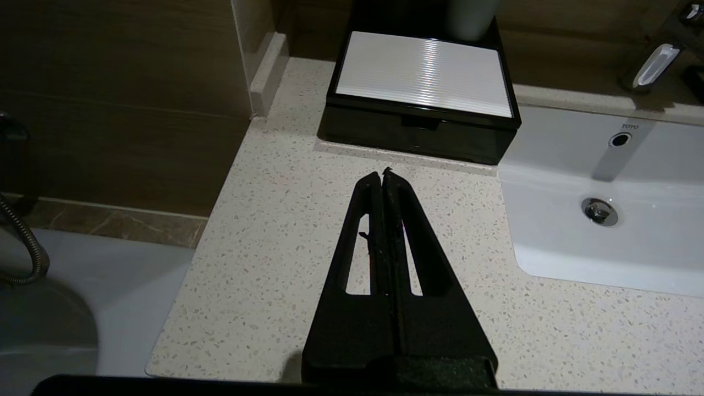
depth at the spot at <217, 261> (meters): 0.339
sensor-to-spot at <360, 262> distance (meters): 0.345
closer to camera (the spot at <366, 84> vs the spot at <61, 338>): spot at <366, 84>
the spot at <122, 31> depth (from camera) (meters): 0.380
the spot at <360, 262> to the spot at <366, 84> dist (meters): 0.203
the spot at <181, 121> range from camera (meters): 0.475
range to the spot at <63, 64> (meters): 0.423
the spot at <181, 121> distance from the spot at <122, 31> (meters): 0.122
